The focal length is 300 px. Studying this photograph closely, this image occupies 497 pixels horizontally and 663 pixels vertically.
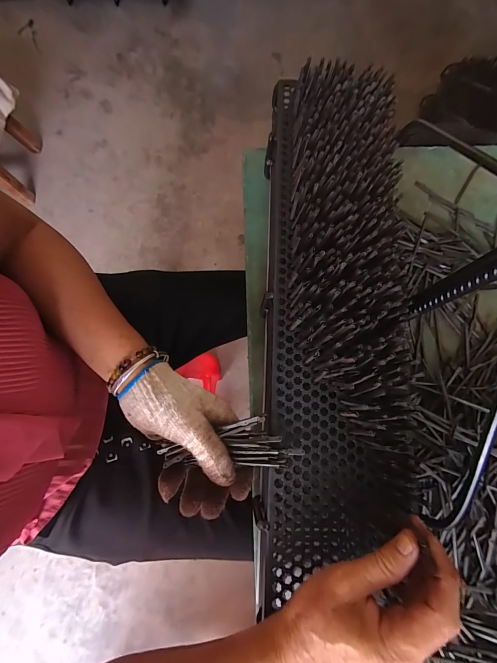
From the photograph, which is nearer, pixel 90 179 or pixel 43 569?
pixel 43 569

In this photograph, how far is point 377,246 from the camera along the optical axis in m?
0.30

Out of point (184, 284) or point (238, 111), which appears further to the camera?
point (238, 111)

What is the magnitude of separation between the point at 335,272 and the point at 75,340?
0.854 feet

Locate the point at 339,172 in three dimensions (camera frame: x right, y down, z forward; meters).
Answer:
(0.096, -0.168, 0.322)

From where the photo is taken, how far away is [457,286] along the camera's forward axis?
0.26m

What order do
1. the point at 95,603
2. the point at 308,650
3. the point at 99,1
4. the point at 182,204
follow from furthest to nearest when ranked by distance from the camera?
the point at 99,1 → the point at 182,204 → the point at 95,603 → the point at 308,650

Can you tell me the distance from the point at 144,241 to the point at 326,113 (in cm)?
91.8

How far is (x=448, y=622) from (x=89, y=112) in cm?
174.9

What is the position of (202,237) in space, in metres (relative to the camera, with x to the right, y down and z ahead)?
(-0.172, -0.348, 1.127)

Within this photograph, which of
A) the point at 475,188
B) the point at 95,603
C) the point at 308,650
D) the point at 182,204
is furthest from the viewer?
the point at 182,204

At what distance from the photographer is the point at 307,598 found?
21.4 centimetres

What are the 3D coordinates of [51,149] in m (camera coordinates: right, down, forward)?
(-0.815, -0.755, 1.259)

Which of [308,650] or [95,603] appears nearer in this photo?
[308,650]

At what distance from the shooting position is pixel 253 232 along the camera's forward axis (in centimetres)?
44.3

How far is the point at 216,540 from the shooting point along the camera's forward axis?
16.22 inches

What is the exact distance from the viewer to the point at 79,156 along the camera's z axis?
1.24 metres

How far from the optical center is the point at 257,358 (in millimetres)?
385

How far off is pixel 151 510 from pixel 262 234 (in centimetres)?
39.4

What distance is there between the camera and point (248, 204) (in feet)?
1.46

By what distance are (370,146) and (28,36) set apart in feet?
6.31

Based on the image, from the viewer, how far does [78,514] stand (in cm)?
37.3

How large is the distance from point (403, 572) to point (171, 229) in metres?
1.14
